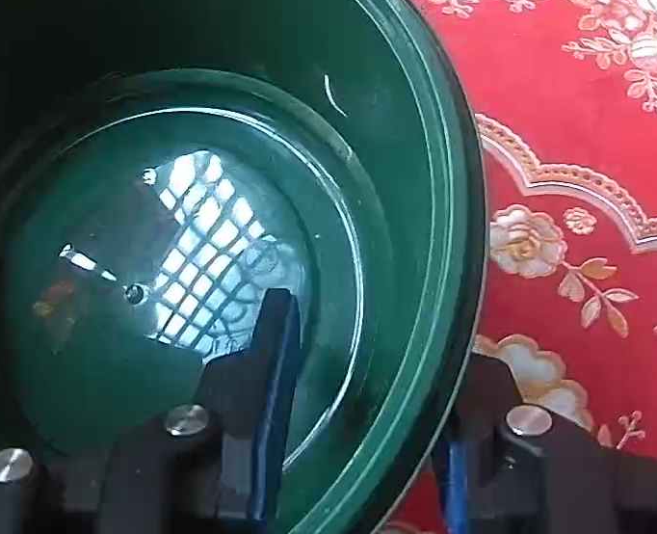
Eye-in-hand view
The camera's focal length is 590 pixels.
Input: Could you work out the distance between the spot at pixel [338, 20] and the red floral tablecloth at [601, 175], in centimetres?
Output: I get 13.9 cm.
Input: What is the distance between the camera and the red floral tablecloth at [601, 175], in centimetres?
Output: About 21.3 cm from the camera.
Input: For the spot at pixel [338, 20] and the spot at pixel [195, 370], whose distance to the camera is larger?
Output: The spot at pixel [195, 370] lies farther out.
Input: closer one? the spot at pixel [325, 201] / the spot at pixel [570, 263]
Output: The spot at pixel [325, 201], by the look of it.
